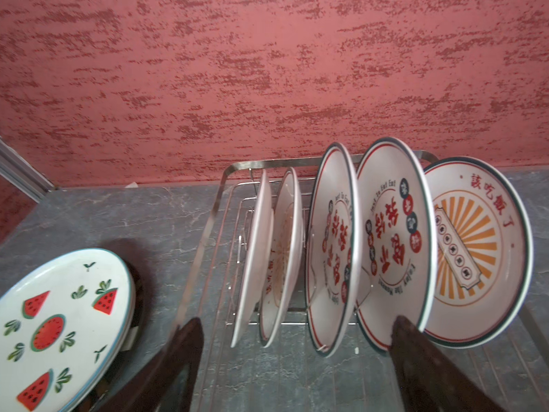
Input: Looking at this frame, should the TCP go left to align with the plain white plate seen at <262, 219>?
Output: yep
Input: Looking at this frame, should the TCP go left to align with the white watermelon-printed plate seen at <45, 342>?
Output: yep
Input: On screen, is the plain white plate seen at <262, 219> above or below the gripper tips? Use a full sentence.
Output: In the camera image, the plain white plate seen at <262, 219> is above the gripper tips.
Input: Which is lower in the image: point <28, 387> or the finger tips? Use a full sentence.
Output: In the image, point <28, 387> appears lower than the finger tips.
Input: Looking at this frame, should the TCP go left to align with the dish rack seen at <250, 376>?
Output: yep
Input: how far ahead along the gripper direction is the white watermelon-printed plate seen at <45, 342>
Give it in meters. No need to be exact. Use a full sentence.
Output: The axial distance from the jaws to the white watermelon-printed plate seen at <45, 342> is 0.12 m.
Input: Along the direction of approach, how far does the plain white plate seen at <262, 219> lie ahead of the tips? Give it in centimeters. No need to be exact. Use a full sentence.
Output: The forward distance from the fingertips along the approach axis to the plain white plate seen at <262, 219> is 11 cm.
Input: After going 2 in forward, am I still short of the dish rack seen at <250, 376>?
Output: yep
